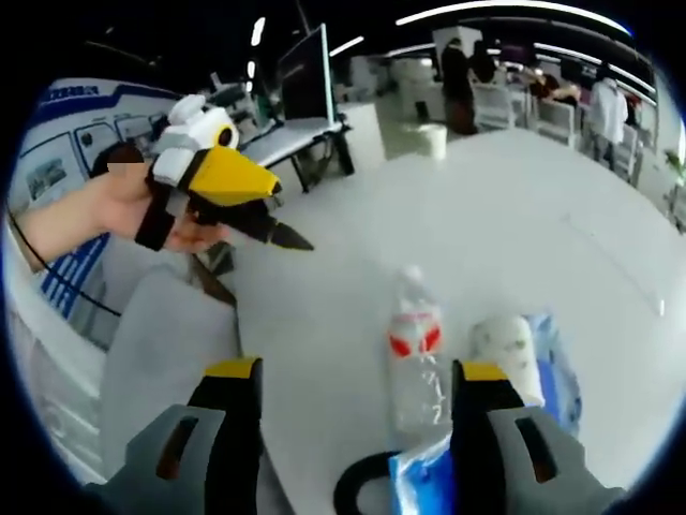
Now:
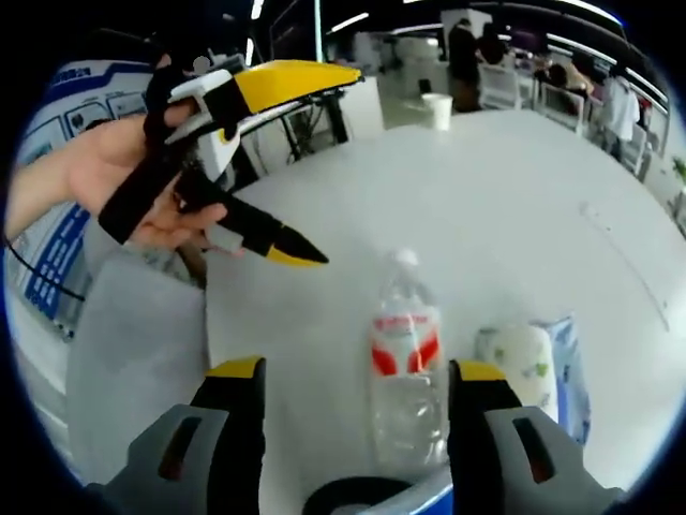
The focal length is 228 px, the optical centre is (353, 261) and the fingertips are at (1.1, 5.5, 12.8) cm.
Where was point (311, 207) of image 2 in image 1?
[325, 233]
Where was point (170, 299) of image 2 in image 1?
[204, 315]
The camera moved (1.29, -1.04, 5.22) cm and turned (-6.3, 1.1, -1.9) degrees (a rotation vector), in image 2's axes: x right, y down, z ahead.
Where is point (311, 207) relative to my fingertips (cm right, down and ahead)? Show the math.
Same point in image 1: (325, 233)
Lens distortion: too large to triangulate
Depth ≈ 33.8 cm
Right of the camera ≈ -6.4 cm
Down from the camera ≈ -8.3 cm
Offset = (right, down, depth) - fingertips = (-6.4, -8.3, 33.8) - (1.1, 5.5, 12.8) = (-7.5, -13.8, 21.0) cm
Is that point where the fingertips would close? no
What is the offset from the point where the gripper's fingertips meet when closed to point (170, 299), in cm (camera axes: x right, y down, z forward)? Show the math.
Same point in image 1: (204, 315)
Lens distortion: too large to triangulate
Depth ≈ 22.5 cm
Right of the camera ≈ -23.9 cm
Down from the camera ≈ 5.0 cm
Offset = (right, down, depth) - fingertips = (-23.9, 5.0, 22.5) - (1.1, 5.5, 12.8) = (-25.0, -0.5, 9.7) cm
Is that point where the fingertips would close? no
